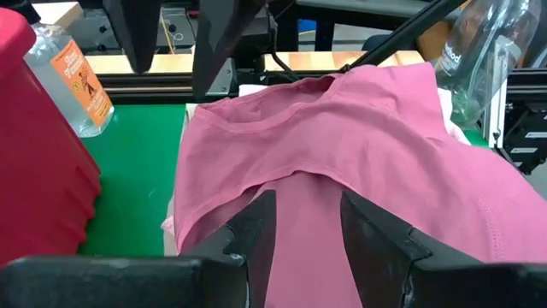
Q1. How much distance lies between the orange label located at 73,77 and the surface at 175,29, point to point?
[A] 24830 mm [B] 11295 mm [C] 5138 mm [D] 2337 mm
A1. [D] 2337 mm

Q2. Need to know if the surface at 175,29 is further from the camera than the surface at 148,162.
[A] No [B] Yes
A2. [B] Yes

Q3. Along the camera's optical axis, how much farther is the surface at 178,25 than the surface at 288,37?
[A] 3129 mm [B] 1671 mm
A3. [B] 1671 mm

